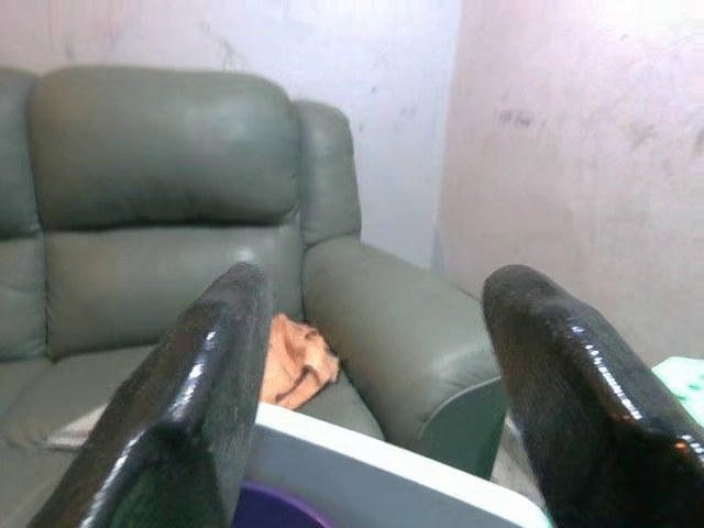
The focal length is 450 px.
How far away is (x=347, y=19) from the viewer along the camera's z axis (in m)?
1.187

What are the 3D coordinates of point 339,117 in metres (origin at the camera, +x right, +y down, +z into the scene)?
(-0.031, -0.365, 1.141)

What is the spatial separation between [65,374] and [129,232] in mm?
296

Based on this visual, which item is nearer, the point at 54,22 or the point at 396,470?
the point at 396,470

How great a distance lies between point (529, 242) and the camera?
102.2 centimetres

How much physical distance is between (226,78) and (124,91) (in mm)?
213

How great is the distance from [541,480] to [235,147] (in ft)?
3.084

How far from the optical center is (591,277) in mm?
867

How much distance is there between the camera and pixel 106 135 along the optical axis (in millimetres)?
871

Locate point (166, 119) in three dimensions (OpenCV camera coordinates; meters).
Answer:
(-0.373, -0.283, 0.896)

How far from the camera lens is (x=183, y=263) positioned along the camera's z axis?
91.1 cm

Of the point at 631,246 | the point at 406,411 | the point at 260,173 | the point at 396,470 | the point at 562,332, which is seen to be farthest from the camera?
the point at 260,173

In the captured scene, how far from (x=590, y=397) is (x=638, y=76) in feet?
3.012

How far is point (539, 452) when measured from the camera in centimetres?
7.4

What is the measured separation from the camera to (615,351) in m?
0.065

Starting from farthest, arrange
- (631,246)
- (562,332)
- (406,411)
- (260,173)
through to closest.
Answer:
1. (260,173)
2. (631,246)
3. (406,411)
4. (562,332)

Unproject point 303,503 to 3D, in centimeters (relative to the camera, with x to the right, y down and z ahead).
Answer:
(-3.8, 19.2, 35.0)

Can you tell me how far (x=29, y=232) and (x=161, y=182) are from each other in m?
0.282

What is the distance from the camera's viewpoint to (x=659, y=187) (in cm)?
74.5

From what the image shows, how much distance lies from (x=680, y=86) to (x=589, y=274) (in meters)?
0.352

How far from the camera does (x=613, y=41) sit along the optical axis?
2.672ft

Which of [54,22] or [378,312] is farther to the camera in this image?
[54,22]

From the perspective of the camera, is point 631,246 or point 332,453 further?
point 631,246
